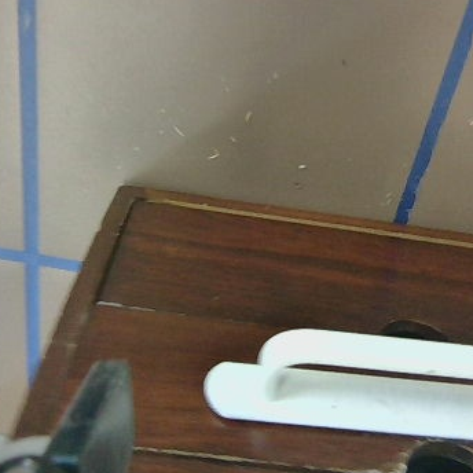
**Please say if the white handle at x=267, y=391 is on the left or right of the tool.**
My answer: left.

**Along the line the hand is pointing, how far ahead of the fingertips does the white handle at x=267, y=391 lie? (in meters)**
0.096 m ahead.

